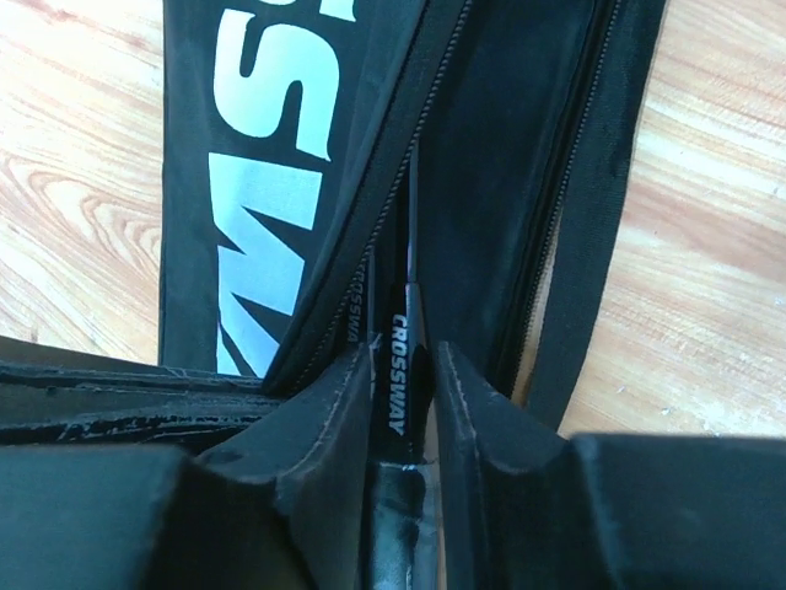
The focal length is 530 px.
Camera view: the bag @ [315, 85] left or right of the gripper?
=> Left
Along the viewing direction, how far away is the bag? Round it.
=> 0.15 m
